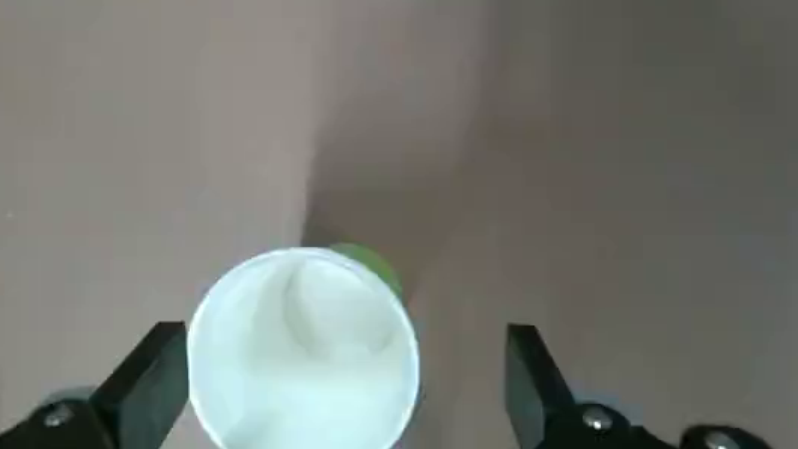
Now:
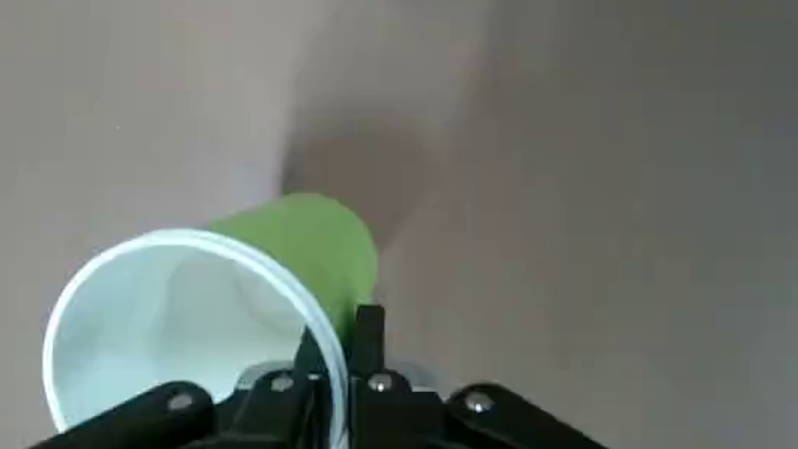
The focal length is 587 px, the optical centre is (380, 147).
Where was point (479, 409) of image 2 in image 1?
on the gripper
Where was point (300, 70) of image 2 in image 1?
[343, 165]
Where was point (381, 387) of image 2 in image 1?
on the gripper
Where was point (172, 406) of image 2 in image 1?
on the gripper
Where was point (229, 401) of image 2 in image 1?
on the gripper
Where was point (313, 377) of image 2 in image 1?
on the gripper
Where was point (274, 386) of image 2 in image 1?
on the gripper
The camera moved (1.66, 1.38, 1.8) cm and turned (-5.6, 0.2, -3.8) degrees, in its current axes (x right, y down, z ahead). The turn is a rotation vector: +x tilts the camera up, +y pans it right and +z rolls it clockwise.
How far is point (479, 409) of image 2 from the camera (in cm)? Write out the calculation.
Match in image 1: it moves with the camera, so can't triangulate
Estimated depth ≈ 10.1 cm
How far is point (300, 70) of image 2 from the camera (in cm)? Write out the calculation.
Match in image 1: (343, 165)
Lens distortion: small
Without the rotation = (343, 165) rotated by (5.6, -0.2, 3.8) degrees = (342, 105)
Shift in x = 342 − 300 = 42 px
Pixels from centre = 342 − 380 = -38 px
Depth = (focal length × move right − pixels from centre × move ahead) / shift = (587 × 1.66 − (-38) × 1.8) / 42 = (974.42 − (-68.4)) / 42 = 1042.82 / 42 = 24.8 cm
